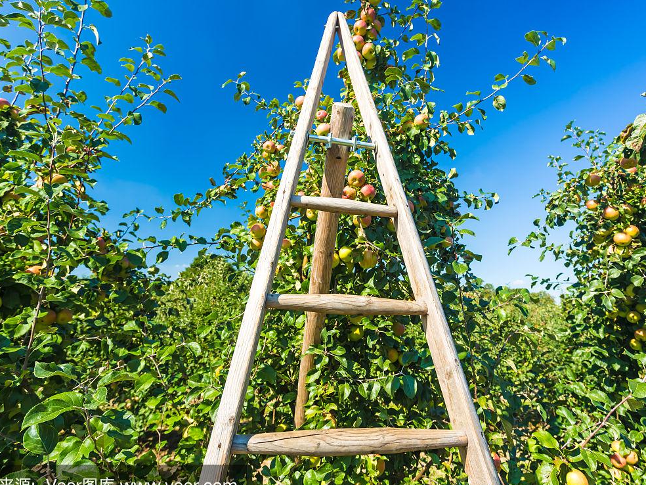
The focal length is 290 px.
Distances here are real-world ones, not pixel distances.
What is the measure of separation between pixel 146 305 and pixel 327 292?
42.8 inches

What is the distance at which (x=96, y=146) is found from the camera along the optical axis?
159 centimetres

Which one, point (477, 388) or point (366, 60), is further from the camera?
point (366, 60)

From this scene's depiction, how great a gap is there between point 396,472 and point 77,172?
2305 millimetres

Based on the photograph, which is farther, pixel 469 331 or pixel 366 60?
pixel 366 60

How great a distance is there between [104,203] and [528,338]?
2.41m

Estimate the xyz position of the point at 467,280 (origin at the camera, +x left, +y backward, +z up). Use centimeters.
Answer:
(-79, -148, -20)

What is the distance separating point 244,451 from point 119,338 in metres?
1.58

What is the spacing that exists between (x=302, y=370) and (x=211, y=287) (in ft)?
17.1

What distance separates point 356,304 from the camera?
0.95 m

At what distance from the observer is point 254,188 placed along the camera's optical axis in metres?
2.09

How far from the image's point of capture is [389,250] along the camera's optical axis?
4.77ft

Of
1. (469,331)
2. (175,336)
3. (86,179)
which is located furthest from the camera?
(175,336)

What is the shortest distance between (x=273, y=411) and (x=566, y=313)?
2923 mm

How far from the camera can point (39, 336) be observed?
1.31 meters

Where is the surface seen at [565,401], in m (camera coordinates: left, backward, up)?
(-2.17, -2.38, -1.42)

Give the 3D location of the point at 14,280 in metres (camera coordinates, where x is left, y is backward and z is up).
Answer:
(1.27, -1.30, -0.16)

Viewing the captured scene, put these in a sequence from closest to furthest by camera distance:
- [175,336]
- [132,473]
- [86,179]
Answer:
1. [132,473]
2. [86,179]
3. [175,336]

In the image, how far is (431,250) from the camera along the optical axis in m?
1.47

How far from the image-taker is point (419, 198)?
5.66 feet

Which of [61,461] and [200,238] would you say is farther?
[200,238]

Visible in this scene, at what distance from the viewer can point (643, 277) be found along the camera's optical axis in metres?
1.82

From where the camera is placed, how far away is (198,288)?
6.53 meters
